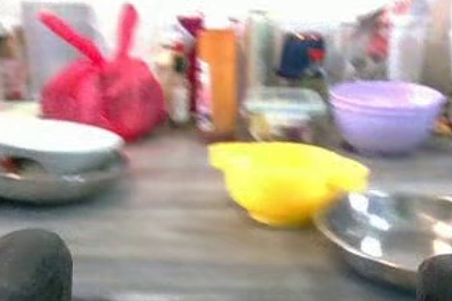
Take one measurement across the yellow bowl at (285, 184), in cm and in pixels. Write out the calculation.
True span ≈ 12.0 cm
Endpoints: (226, 184), (366, 184)
Span in pixels = 366 - 226 = 140 px
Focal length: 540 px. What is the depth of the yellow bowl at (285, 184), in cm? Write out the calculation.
Depth = focal length · true span / span in pixels = 540 · 12.0 / 140 = 46.3 cm
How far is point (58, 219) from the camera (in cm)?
49.2
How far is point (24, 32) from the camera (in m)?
0.943
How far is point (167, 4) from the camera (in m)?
0.945
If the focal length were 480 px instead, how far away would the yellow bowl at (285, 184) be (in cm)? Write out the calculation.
Depth = focal length · true span / span in pixels = 480 · 12.0 / 140 = 41.1 cm
